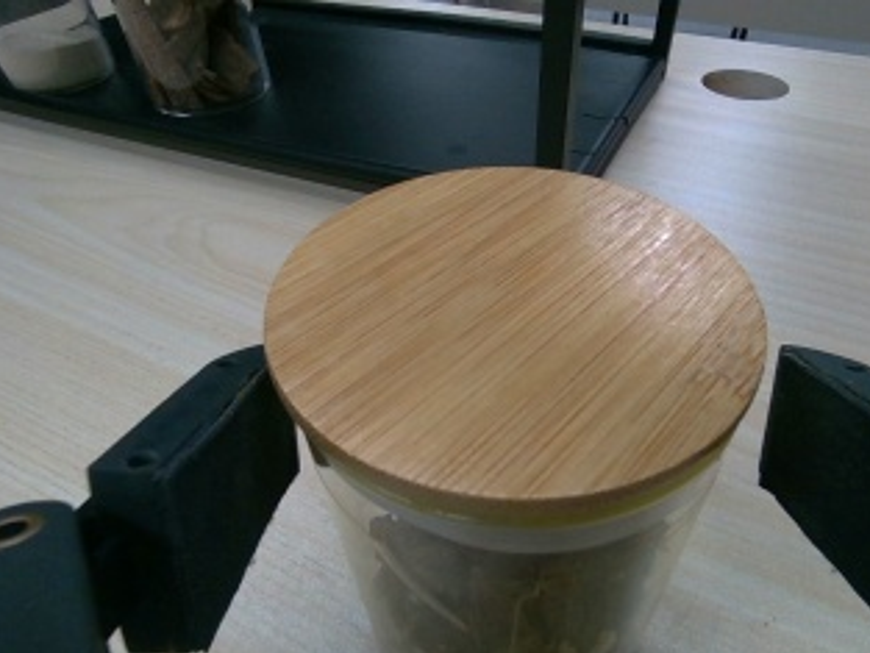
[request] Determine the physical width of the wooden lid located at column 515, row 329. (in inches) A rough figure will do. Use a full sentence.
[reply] The wooden lid located at column 515, row 329 is roughly 2in across.
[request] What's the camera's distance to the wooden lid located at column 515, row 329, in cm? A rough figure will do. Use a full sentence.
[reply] The depth of the wooden lid located at column 515, row 329 is 8cm.
